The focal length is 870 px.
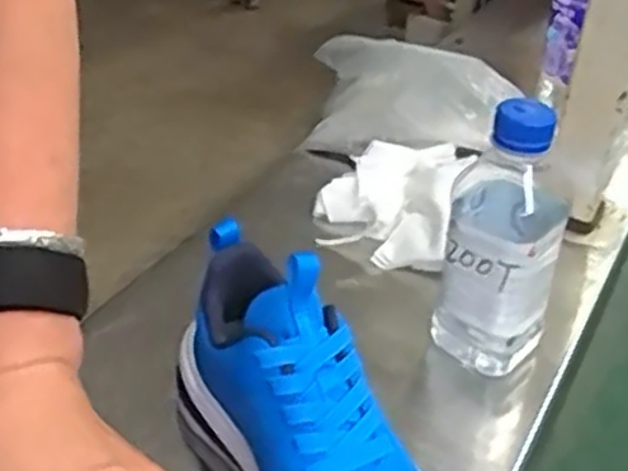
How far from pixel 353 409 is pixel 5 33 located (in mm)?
214

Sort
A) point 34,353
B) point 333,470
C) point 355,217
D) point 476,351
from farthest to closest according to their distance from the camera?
1. point 355,217
2. point 476,351
3. point 333,470
4. point 34,353

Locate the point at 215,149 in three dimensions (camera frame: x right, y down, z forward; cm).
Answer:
(-25.2, -22.4, 223.9)

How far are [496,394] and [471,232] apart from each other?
0.110 m

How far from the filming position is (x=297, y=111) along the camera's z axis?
224.5cm

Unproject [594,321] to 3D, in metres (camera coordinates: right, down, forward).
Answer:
(0.193, 0.059, 0.591)

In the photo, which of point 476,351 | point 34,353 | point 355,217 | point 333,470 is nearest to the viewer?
point 34,353

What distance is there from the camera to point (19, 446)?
0.992 feet

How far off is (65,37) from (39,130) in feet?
0.140

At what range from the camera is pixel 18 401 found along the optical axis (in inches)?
12.25

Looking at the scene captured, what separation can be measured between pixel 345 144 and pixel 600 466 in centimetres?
33.9

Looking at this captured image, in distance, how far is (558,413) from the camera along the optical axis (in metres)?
0.519

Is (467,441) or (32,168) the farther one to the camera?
(467,441)

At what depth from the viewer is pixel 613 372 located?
55.1 cm

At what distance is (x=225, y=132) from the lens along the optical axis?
2263 mm

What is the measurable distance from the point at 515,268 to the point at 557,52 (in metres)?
0.294

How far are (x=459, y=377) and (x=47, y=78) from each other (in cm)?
30.2

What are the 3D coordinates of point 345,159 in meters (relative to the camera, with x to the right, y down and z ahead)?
(0.027, -0.063, 0.711)

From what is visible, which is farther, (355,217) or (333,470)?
(355,217)

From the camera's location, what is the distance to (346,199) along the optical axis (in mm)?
635

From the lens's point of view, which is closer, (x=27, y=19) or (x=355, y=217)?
(x=27, y=19)

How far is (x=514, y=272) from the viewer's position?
463 mm

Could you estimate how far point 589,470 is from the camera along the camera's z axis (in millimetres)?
485
